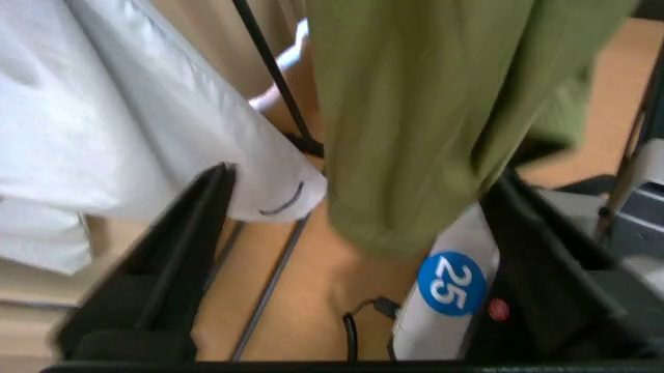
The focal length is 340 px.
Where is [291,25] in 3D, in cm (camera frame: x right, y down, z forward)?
(-12.1, -53.7, 113.2)

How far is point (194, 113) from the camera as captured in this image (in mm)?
350

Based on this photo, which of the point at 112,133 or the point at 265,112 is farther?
the point at 265,112

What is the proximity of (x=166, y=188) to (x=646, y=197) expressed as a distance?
0.515 metres

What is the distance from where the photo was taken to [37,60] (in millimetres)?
245

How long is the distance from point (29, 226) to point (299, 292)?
0.553 meters

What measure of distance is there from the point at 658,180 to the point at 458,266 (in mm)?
287

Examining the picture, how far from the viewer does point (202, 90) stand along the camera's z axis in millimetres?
340

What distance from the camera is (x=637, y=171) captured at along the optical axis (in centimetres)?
33.3

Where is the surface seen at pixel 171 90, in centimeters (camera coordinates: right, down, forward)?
(-14.5, -8.9, 31.6)

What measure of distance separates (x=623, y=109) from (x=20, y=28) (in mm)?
1138

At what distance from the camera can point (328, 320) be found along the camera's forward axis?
2.686ft

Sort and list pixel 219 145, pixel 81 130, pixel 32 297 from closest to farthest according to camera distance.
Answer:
pixel 81 130 → pixel 219 145 → pixel 32 297

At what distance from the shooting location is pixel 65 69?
249 millimetres

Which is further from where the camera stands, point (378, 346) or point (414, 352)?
point (378, 346)

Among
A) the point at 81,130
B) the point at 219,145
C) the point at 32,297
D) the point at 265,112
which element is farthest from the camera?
the point at 265,112

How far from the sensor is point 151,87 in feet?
1.003

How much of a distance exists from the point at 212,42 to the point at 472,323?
0.857m

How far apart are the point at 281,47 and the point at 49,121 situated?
92.5 cm

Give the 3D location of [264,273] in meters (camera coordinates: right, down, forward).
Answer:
(-0.166, 0.227, 0.893)

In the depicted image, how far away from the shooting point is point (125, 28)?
259 mm

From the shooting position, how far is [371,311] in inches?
31.82

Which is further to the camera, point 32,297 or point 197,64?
point 32,297
